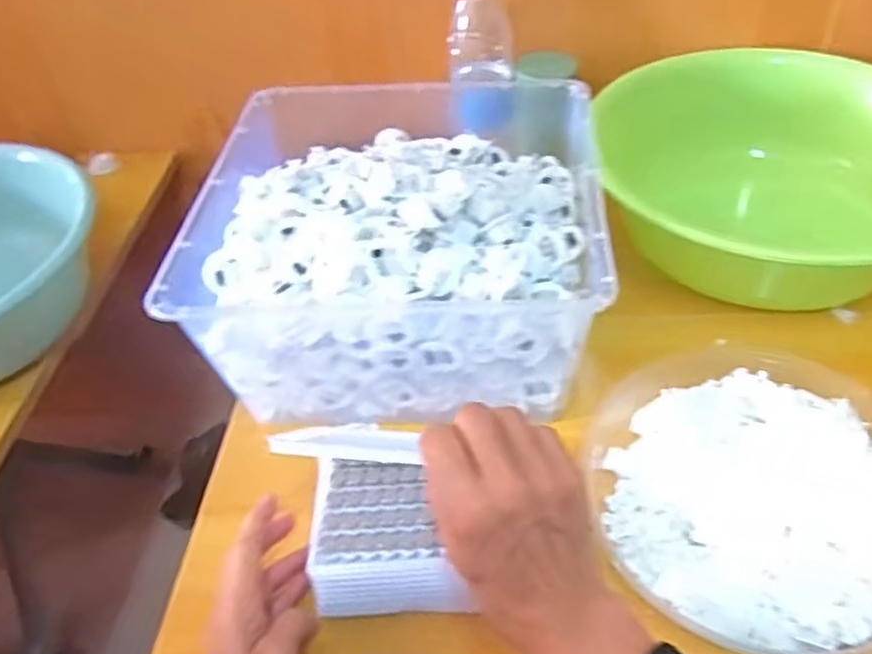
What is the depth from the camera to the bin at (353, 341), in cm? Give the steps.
Opposite edges: (147, 288), (618, 288)
Real size across the view ~ 39.8 cm
Size in pixels = 618 - 147 = 471 px
Focal length ~ 720 px
Depth = focal length * real size / size in pixels = 720 * 39.8 / 471 = 60.8 cm
